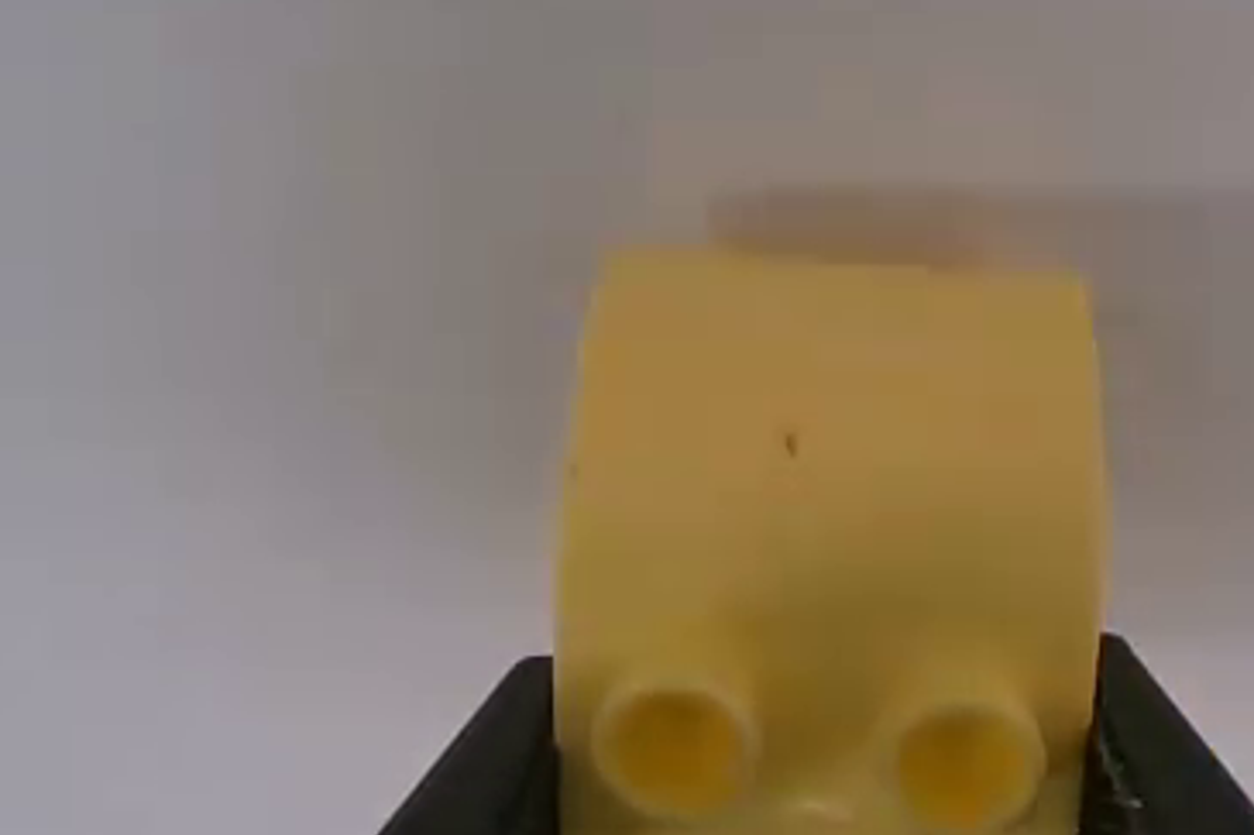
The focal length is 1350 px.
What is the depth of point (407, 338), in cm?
10.5
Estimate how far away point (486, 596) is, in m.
0.120
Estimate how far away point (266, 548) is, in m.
0.117
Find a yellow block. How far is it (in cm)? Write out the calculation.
Position in the image: (833, 441)
Edge pixels: (558, 641), (1092, 674)
Size in pixels = √((1092 − 558)² + (674 − 641)²) = 535 px
Real size ≈ 3.1 cm
Distance = focal length × real size / size in pixels = 1350 × 3.1 / 535 = 7.8 cm
